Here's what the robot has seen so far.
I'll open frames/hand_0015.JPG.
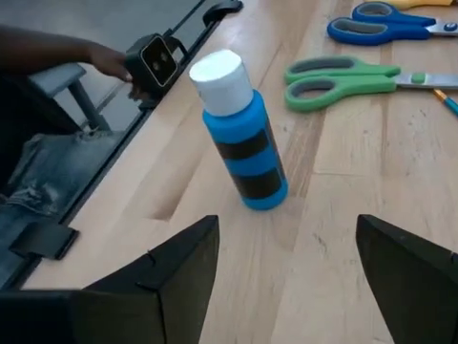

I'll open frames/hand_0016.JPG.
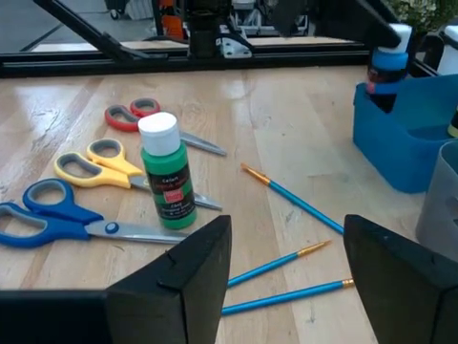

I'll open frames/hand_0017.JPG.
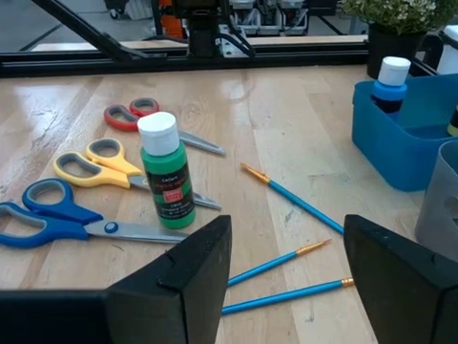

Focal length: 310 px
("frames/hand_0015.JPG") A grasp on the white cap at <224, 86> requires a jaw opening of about 2.5 centimeters.
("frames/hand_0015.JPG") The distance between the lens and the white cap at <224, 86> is 14.6 centimeters.
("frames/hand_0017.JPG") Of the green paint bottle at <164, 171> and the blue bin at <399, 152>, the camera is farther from the blue bin.
